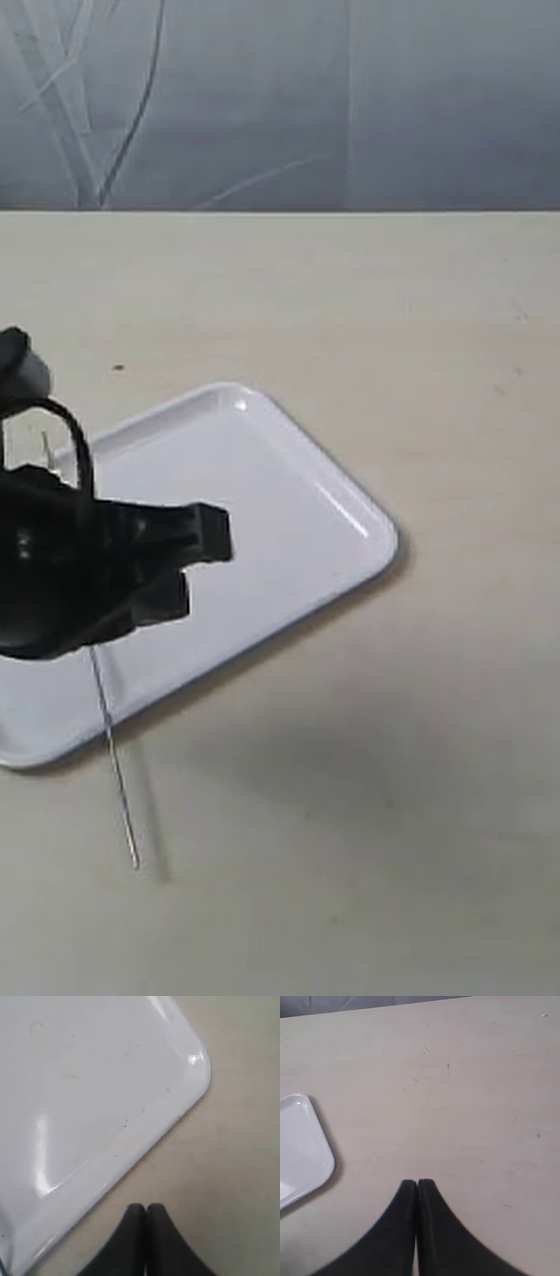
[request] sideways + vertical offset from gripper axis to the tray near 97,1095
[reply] Left 31 mm, then up 26 mm
